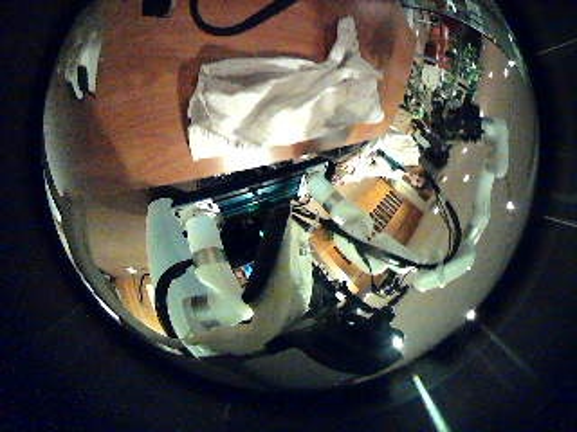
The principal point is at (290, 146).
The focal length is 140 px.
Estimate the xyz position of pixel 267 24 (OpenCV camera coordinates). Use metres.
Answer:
(-0.035, -0.188, 0.164)

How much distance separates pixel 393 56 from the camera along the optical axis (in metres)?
0.380

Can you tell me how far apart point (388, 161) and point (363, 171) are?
25.7 cm

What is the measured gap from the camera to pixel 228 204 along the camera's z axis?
1.289 ft

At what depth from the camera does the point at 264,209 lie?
1.715 ft

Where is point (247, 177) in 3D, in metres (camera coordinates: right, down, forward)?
(-0.142, 0.105, 0.436)

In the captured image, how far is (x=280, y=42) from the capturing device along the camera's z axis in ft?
0.627

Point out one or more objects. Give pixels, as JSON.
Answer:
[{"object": "wooden table", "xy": [136, 126]}]

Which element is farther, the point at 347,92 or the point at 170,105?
the point at 347,92

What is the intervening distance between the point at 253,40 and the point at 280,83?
82 millimetres

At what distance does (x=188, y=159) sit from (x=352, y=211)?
1.645ft

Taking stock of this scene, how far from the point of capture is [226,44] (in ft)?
0.502

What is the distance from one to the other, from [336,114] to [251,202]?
0.398m

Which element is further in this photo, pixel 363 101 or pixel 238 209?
pixel 238 209

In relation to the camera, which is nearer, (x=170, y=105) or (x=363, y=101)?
(x=170, y=105)

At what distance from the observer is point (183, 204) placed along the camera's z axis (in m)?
0.294

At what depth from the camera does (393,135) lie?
2.973 feet

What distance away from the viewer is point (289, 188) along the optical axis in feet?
1.752
